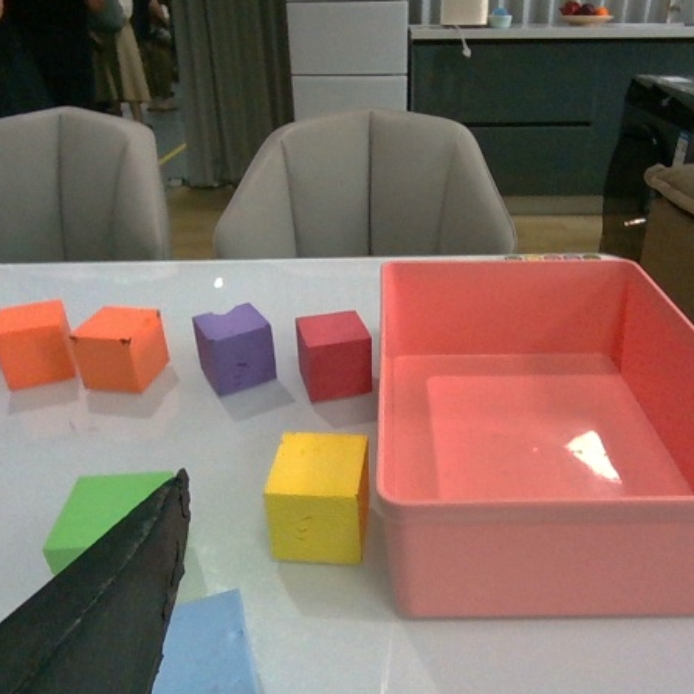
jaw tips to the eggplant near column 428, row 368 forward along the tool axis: Eggplant not visible
darker blue block (x, y): column 206, row 656
